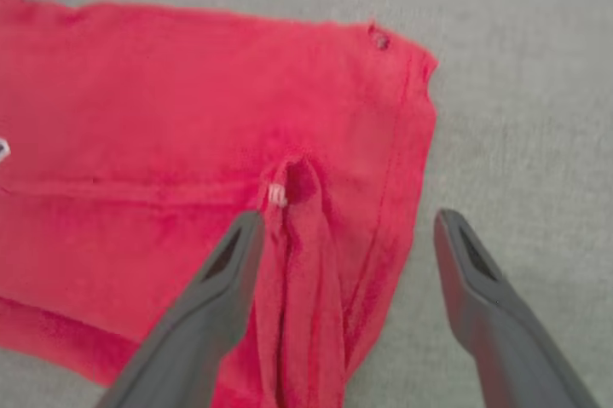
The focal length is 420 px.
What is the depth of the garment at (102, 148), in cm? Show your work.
Physical size: about 19.5 cm
Edges: (34, 354), (150, 5)
Size in the image = sqrt((150 - 34)^2 + (354 - 5)^2) = 368 px
Depth = focal length * physical size / size in the image = 420 * 19.5 / 368 = 22.3 cm
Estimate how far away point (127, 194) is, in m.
0.21
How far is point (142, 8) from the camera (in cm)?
25.5
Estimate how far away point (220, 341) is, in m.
0.07
